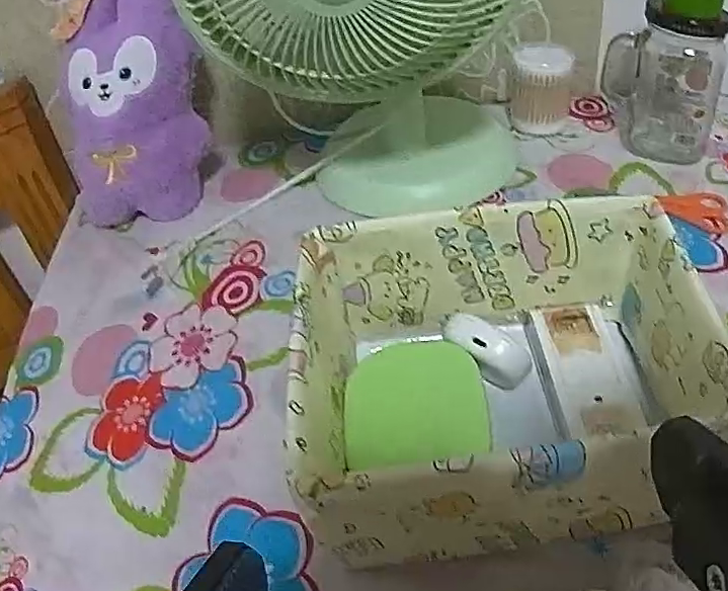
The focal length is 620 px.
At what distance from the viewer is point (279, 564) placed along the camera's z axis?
309mm

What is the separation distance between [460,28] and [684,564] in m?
0.34

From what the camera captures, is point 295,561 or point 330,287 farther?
point 330,287

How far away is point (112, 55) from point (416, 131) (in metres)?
0.27

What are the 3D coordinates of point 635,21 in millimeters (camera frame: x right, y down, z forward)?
(257, -289, 547)

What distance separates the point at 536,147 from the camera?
535 millimetres

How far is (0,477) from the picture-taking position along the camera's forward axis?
1.255ft

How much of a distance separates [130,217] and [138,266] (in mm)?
68

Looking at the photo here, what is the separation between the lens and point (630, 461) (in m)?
0.22

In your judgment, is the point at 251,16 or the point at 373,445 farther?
the point at 251,16

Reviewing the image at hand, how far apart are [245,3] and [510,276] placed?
0.23 meters

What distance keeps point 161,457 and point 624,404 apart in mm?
279

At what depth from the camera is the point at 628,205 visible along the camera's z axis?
1.054ft

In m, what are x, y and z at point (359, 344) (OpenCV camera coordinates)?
(-0.003, 0.030, 0.385)

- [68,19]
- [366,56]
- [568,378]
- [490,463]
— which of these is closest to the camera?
[490,463]

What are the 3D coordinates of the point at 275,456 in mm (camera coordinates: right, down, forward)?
(-54, 93, 357)

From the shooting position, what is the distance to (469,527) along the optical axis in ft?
0.84

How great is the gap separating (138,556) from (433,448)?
18.8cm

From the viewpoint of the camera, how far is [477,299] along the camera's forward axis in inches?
14.21

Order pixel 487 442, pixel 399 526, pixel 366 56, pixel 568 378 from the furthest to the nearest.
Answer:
pixel 366 56, pixel 568 378, pixel 487 442, pixel 399 526

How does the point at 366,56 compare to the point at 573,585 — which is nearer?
the point at 573,585

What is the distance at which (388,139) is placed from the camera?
0.52 metres

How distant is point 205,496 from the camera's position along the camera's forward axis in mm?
346
